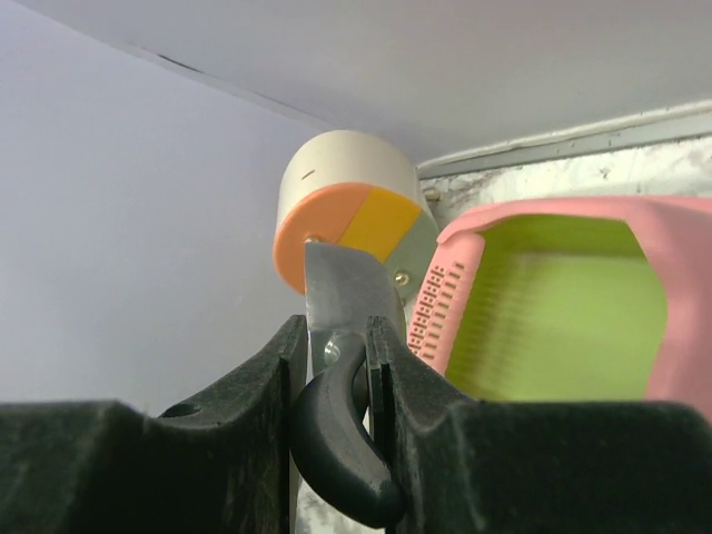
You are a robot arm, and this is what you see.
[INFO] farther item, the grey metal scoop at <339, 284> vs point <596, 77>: Point <596, 77>
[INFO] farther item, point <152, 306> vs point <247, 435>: Point <152, 306>
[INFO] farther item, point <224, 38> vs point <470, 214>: Point <224, 38>
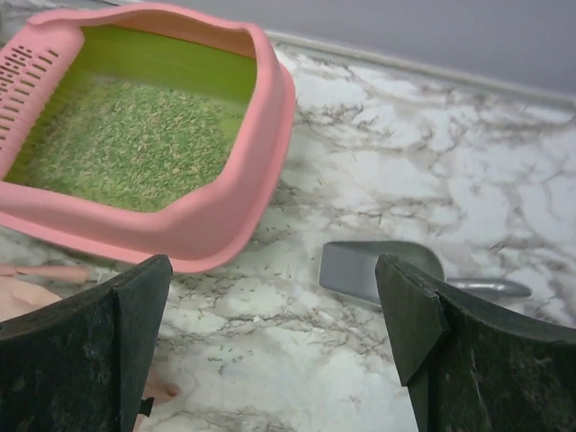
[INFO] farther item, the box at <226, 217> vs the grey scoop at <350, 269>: The grey scoop
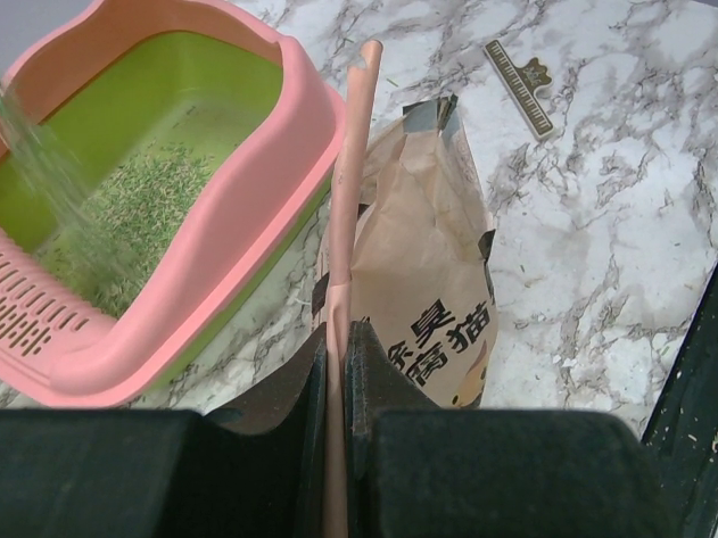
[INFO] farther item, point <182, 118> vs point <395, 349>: Point <182, 118>
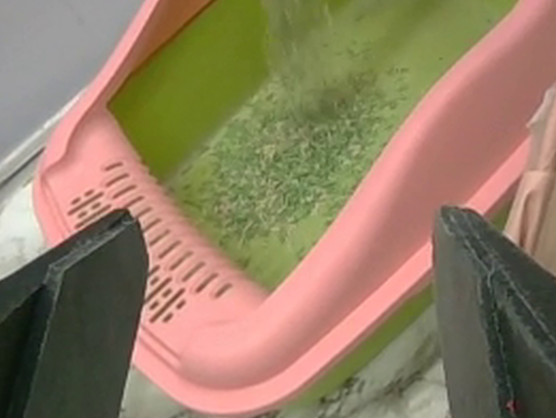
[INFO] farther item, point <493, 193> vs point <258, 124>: Point <258, 124>
